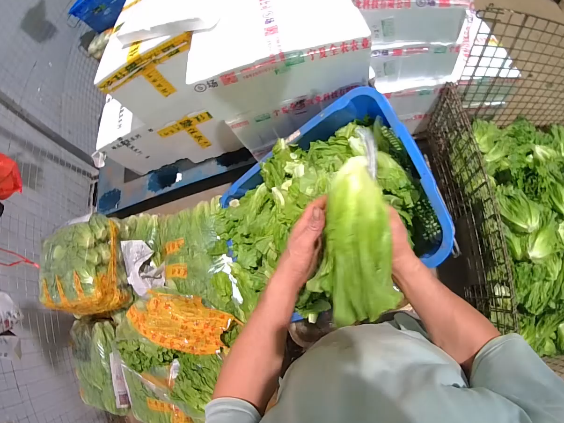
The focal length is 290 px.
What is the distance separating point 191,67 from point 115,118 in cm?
94.1

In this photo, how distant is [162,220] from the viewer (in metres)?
1.242

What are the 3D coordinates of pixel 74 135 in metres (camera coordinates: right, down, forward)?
(-1.773, -0.625, 1.901)

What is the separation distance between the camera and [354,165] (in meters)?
0.370

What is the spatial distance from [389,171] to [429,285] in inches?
13.22

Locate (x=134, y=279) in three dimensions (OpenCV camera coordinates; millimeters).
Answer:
(-664, 296, 1141)

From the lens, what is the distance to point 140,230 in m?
1.238

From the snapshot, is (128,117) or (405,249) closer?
(405,249)

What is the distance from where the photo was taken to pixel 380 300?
11.94 inches

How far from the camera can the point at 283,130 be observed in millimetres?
919

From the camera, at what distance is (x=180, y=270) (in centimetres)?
109.7

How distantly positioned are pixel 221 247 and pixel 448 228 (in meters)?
0.747

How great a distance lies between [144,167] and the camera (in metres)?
1.586

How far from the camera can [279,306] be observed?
1.325 feet

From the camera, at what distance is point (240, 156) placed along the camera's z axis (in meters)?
1.501

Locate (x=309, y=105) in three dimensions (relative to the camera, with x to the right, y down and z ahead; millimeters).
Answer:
(79, -320, 825)

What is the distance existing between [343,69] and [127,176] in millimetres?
1635

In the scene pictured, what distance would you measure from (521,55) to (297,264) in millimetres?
1056

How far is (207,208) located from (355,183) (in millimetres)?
882

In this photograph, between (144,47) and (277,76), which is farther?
(144,47)

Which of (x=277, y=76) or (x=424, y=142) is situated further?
(x=424, y=142)

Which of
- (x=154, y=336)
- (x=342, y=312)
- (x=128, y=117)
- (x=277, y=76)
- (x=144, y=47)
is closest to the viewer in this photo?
(x=342, y=312)

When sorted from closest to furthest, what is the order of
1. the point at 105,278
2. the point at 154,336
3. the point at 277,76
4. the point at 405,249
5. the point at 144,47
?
the point at 405,249, the point at 277,76, the point at 144,47, the point at 154,336, the point at 105,278
